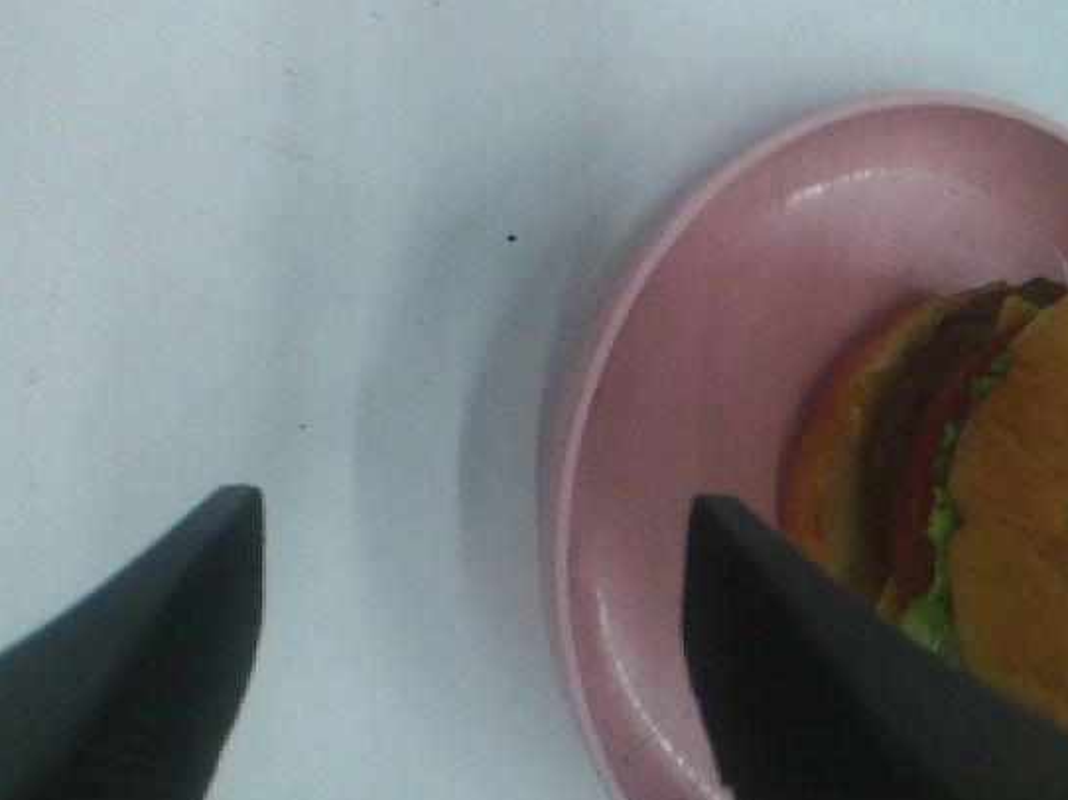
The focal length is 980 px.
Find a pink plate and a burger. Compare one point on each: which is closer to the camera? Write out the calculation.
Pink plate: at (724, 343), depth ~ 24.5 cm
Burger: at (1023, 495), depth ~ 19.0 cm
Comparison: 19.0 < 24.5
Answer: burger
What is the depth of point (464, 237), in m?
0.227
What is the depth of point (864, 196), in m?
0.251
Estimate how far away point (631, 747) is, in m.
0.236
